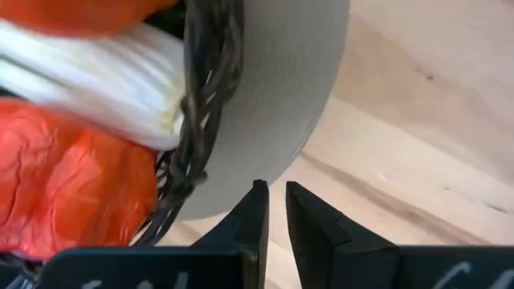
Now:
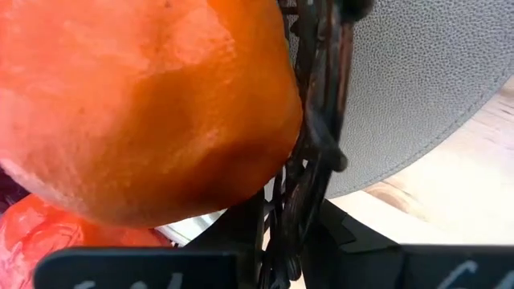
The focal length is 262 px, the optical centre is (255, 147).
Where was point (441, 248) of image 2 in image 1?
on the gripper
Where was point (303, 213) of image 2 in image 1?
on the gripper
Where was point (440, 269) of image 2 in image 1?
on the gripper
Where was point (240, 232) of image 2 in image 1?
on the gripper
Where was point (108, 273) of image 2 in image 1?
on the gripper
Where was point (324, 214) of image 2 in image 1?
on the gripper
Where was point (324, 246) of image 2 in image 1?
on the gripper
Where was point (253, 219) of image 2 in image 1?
on the gripper
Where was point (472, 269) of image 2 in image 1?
on the gripper
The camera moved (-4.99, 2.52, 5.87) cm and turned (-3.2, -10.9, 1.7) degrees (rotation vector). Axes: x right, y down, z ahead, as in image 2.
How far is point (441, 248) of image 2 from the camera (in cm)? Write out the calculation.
Same point in image 1: it moves with the camera, so can't triangulate
Depth ~ 3.5 cm
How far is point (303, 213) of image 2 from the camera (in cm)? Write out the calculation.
Same point in image 1: it moves with the camera, so can't triangulate
Depth ~ 7.6 cm
